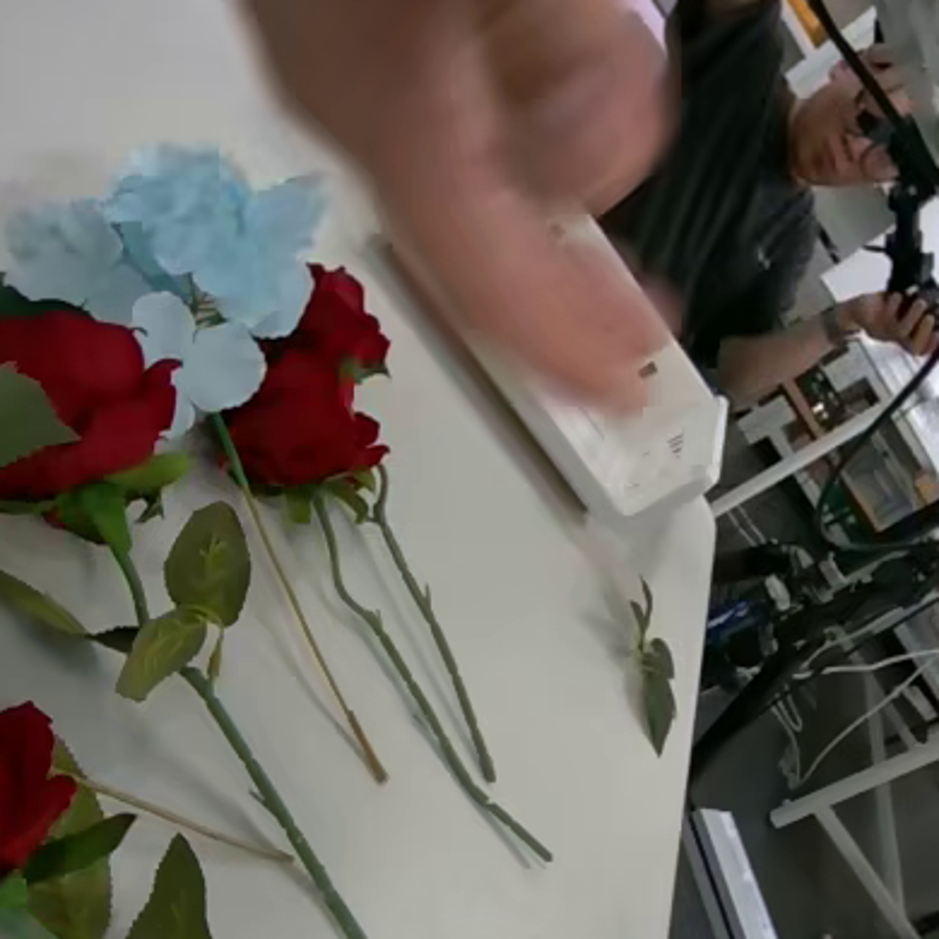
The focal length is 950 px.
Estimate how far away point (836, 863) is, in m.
3.294
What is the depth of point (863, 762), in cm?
374.0
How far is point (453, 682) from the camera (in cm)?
54.9
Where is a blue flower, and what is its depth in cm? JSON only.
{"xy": [215, 364], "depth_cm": 40.0}
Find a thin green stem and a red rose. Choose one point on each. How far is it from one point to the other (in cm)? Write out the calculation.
Thin green stem: at (420, 595), depth ≈ 55.8 cm
Red rose: at (107, 386), depth ≈ 33.6 cm
Difference in the image plane ≈ 11.5 cm
Depth difference = 55.8 - 33.6 = 22.2 cm
Straight-line distance = sqrt(difference in the image plane^2 + depth difference^2) = sqrt(11.5^2 + 22.2^2) = 25.0 cm
